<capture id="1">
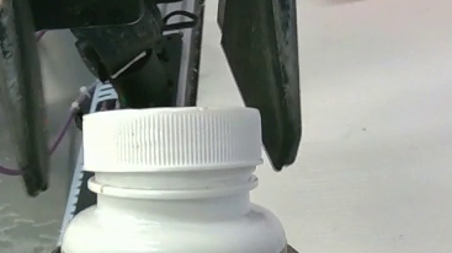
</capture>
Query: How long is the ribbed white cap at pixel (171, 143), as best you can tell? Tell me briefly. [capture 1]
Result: It comes to about 3.6 centimetres.
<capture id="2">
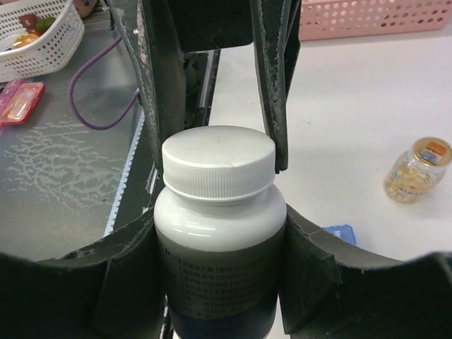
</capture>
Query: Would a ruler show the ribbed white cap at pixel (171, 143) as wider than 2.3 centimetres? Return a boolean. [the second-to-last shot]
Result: False
